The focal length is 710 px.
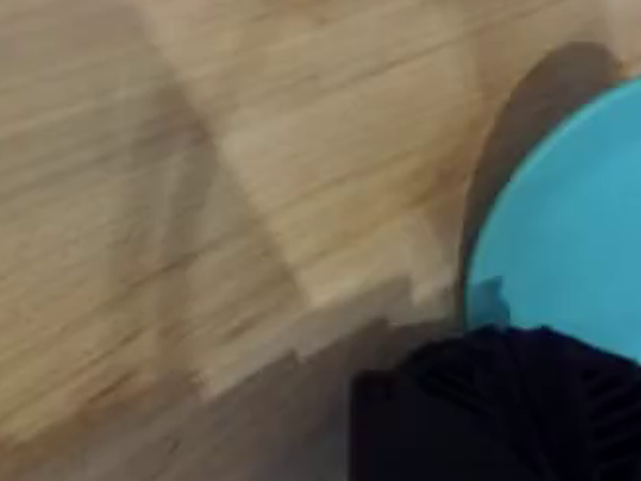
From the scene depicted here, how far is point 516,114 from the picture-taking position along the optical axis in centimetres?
19.8

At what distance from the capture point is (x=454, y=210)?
189mm

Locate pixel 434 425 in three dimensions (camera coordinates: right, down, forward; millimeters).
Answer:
(24, 39, 147)

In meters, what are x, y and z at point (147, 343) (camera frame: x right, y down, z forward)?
(-0.033, 0.019, 0.134)

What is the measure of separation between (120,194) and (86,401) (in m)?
0.038

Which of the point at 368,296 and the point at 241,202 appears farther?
the point at 368,296

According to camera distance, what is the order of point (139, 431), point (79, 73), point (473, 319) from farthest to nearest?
point (473, 319) > point (139, 431) > point (79, 73)

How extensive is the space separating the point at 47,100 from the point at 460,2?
103mm

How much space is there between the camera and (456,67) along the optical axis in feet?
0.584

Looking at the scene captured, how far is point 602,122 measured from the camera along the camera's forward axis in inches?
7.33

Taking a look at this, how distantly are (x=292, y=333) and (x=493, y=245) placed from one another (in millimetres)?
61

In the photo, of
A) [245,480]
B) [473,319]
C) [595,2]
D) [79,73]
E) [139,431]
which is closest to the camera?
[79,73]

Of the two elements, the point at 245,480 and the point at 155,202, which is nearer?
the point at 155,202

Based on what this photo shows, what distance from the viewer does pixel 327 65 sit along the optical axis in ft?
0.493

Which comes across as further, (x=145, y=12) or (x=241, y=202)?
(x=241, y=202)

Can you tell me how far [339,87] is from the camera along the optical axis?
0.503 feet

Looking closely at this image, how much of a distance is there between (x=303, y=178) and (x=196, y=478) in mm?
67

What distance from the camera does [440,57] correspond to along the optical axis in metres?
0.173

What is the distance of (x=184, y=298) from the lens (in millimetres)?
138

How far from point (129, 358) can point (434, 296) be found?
0.088 metres

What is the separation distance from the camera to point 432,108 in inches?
6.89

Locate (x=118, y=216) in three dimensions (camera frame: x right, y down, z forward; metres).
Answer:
(-0.035, -0.004, 0.125)

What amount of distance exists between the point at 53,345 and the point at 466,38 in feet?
0.393
